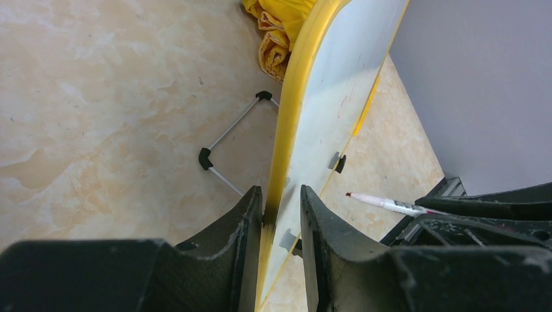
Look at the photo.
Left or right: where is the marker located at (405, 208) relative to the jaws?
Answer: Right.
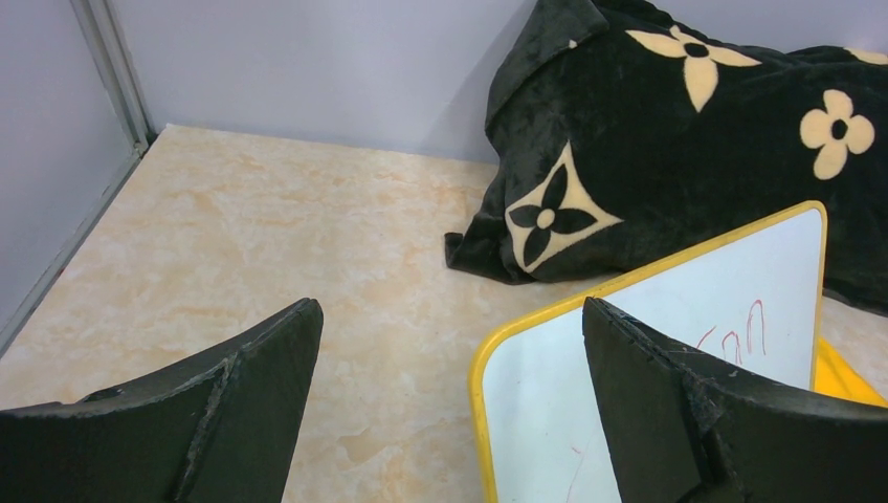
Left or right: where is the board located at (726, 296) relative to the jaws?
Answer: Right.
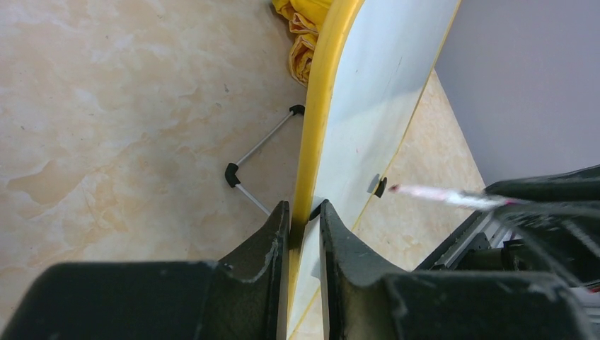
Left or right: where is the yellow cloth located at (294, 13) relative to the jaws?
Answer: Left.
